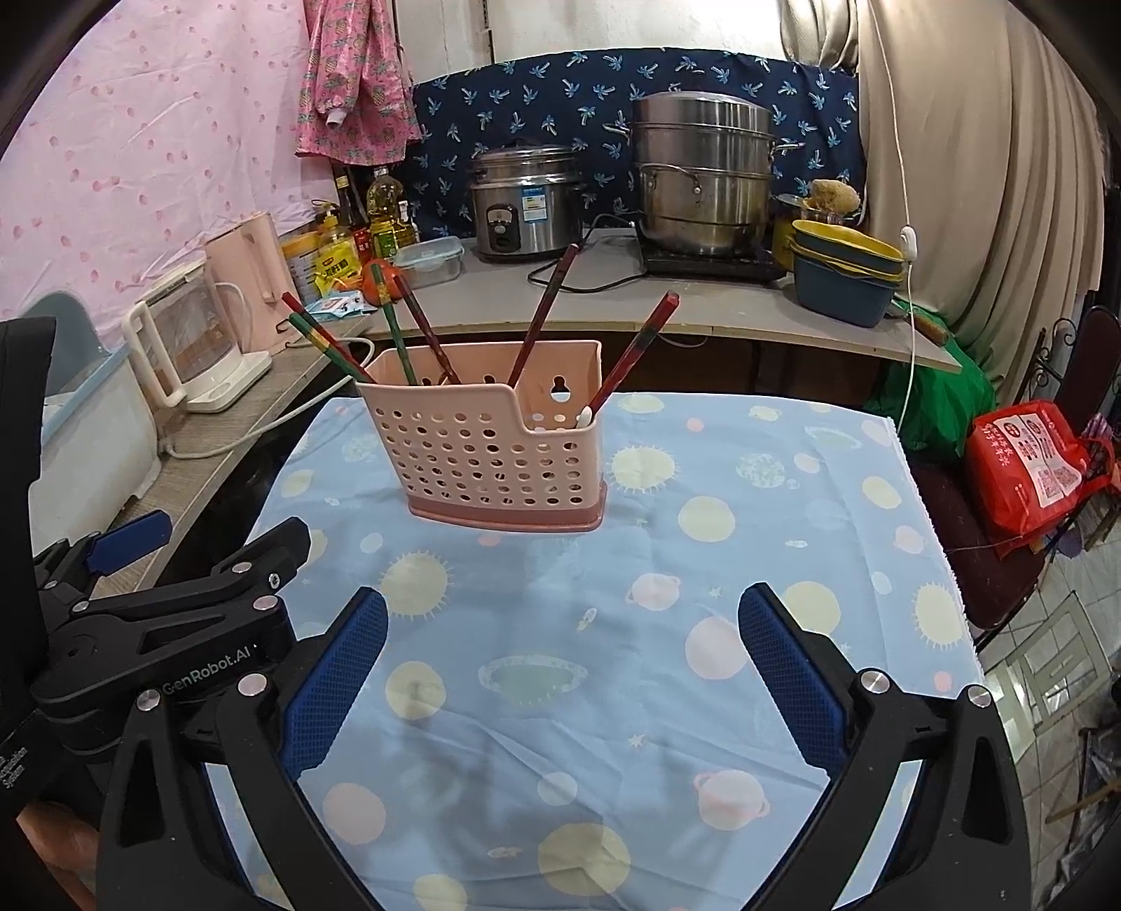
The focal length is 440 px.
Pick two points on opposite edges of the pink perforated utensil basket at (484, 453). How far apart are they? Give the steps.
Physical size ≈ 16.0 cm
Edges: (478, 343), (486, 528)
Size in the image = √((486 - 478)² + (528 - 343)²) = 185 px
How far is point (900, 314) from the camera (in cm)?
63.9
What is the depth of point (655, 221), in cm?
71.8
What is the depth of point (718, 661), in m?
0.267
